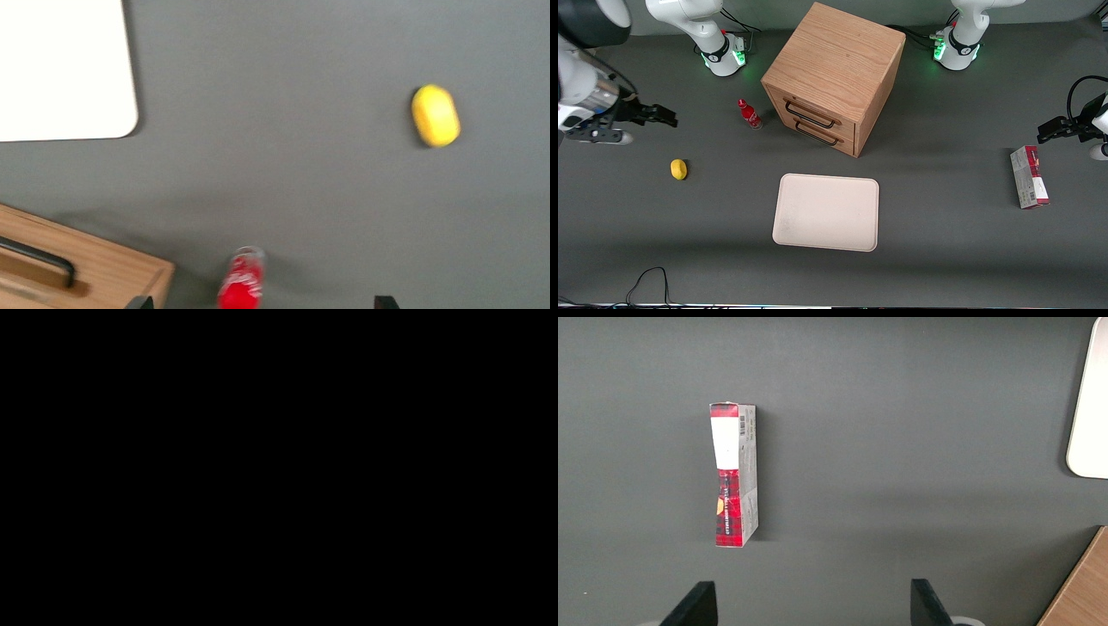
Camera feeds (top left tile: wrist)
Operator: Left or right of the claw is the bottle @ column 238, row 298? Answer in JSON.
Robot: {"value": "left"}
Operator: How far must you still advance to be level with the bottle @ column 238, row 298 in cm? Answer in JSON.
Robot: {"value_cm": 30.2}
